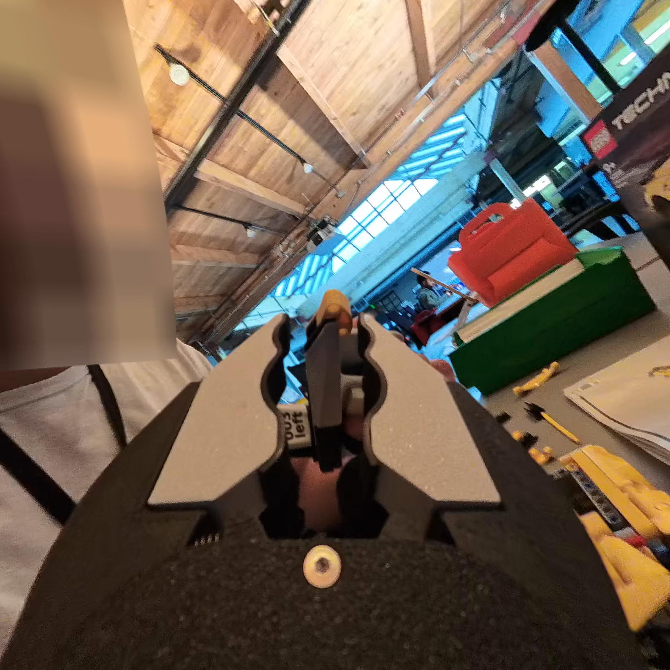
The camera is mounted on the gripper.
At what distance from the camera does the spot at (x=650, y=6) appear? About 4422 mm
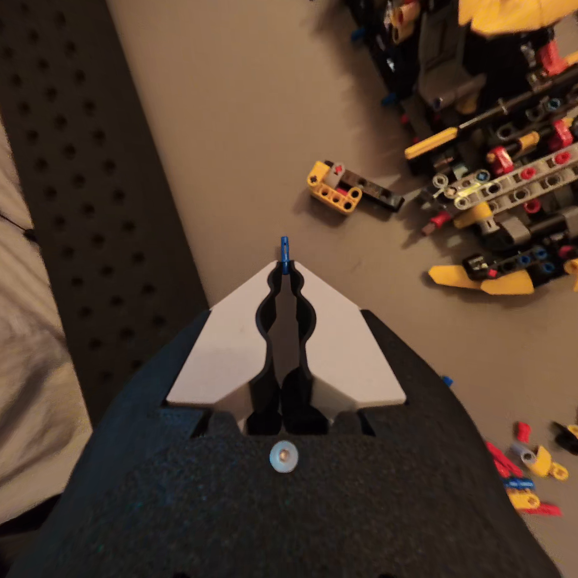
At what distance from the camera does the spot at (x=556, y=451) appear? About 142 mm
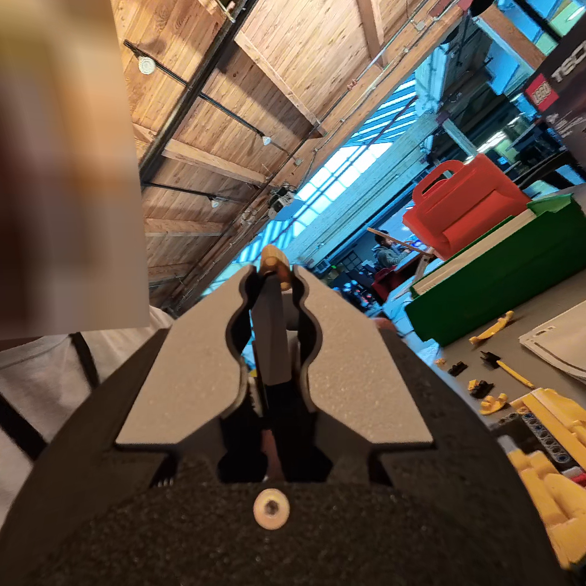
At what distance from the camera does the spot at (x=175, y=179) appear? About 4037 mm
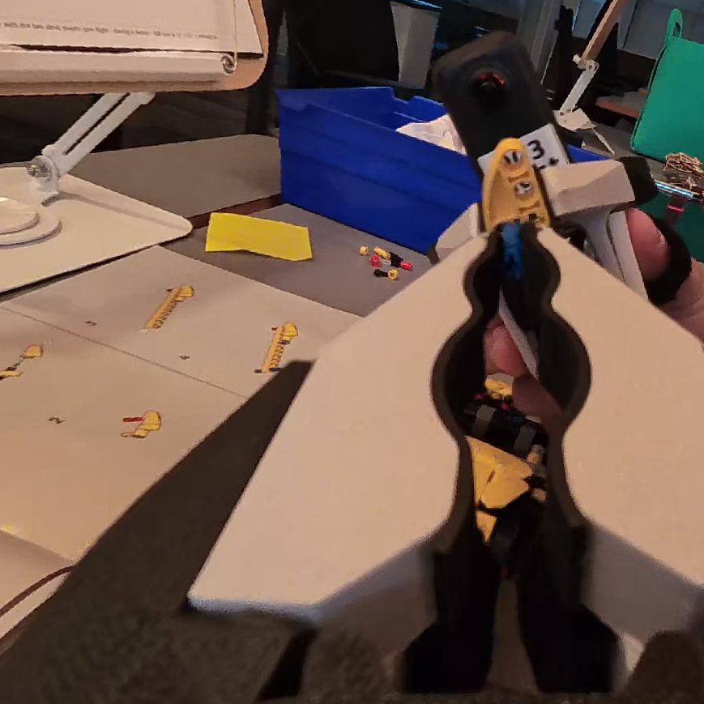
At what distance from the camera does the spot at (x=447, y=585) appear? About 74 mm
